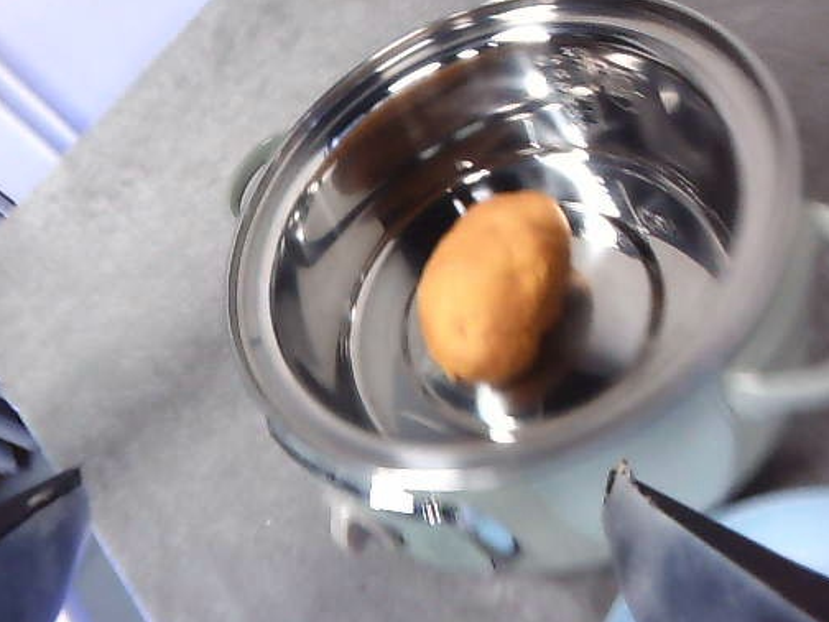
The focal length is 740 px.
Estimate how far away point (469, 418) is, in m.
0.369
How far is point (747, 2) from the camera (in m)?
0.458
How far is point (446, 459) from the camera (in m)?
0.258
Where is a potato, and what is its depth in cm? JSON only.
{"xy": [492, 283], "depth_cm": 32.2}
